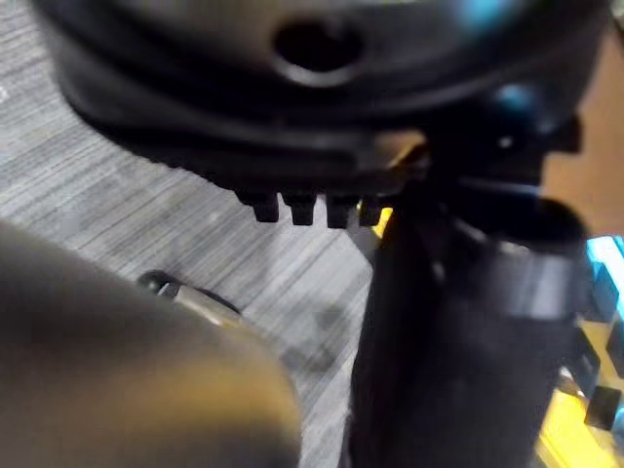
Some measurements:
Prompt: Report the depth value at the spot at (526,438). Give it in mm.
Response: 46 mm.

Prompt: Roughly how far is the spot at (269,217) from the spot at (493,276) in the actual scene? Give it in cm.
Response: 11.9 cm.

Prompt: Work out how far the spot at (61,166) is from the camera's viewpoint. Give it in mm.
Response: 493 mm.

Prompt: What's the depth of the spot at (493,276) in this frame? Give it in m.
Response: 0.039 m.

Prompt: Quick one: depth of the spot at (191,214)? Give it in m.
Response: 0.573 m.

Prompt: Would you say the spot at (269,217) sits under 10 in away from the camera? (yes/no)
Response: Yes.

